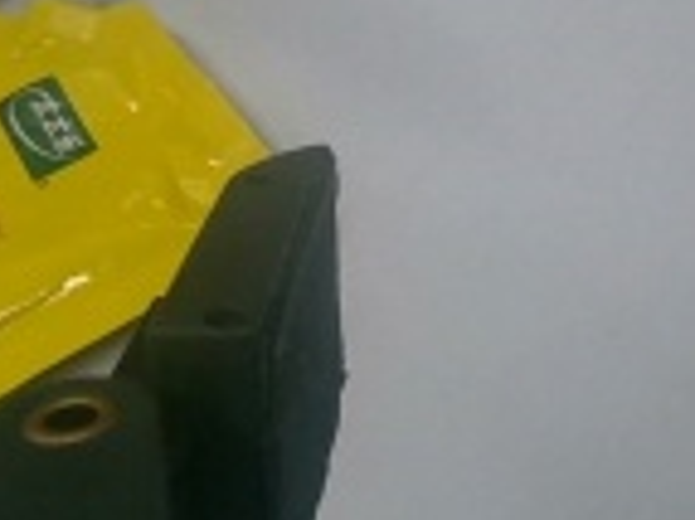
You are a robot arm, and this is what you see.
Relative to the camera, the spot at pixel (459, 128) sits at a depth of 11 inches.
The camera is separated from the spot at pixel (376, 347) by 10 inches.
Between the spot at pixel (362, 488) and the spot at pixel (294, 483), the one that lies farther from the camera is the spot at pixel (362, 488).
The distance of the spot at pixel (294, 483) from the spot at pixel (449, 362) is about 6 inches.
From the viewpoint of this photo, the spot at pixel (449, 362) is 9 inches away.
By my estimate, the spot at pixel (595, 211) is 10 inches from the camera.
